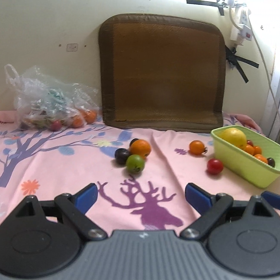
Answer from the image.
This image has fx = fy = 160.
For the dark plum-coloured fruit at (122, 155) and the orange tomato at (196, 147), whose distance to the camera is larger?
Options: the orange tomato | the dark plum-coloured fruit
the orange tomato

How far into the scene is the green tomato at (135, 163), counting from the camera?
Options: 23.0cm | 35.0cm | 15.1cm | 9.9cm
23.0cm

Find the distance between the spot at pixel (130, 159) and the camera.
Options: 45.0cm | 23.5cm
23.5cm

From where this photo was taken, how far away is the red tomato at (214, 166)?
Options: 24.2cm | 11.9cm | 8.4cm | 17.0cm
24.2cm

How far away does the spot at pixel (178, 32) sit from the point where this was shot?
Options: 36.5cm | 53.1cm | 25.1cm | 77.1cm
36.5cm

